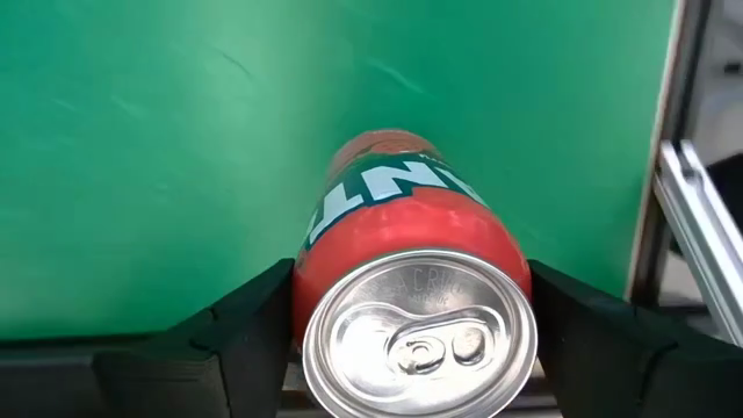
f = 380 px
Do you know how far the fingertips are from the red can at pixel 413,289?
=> about 2.6 centimetres
